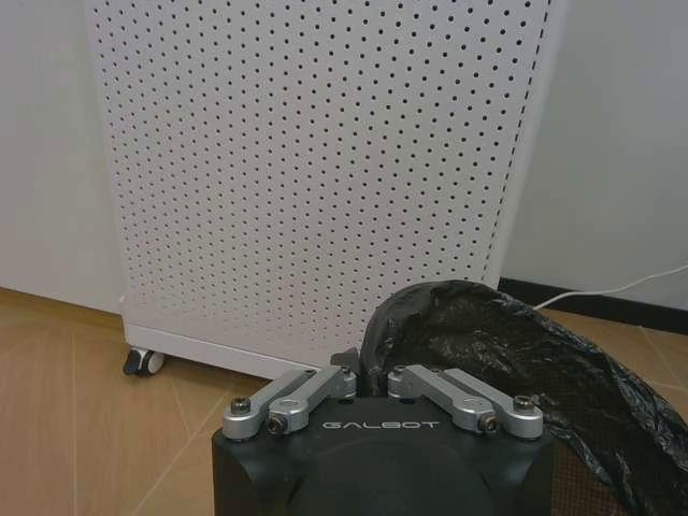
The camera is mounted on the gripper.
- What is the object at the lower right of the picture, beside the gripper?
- It is a black plastic bag that appears to line a bin.
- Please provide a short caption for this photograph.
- Robot gripper facing a pegboard on casters
- Say the depth of pixel (x=638, y=104).
- 83.0 centimetres
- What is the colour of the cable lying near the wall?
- White
- Check if pixel (x=570, y=56) is closer to camera than the tall white perforated appliance at (x=321, y=161). Reply YES or NO.
- NO
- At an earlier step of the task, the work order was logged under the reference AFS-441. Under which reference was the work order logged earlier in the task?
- The work order was logged under the reference AFS-441.
- What's the depth of pixel (x=359, y=155) in this frame?
- 47.2 centimetres
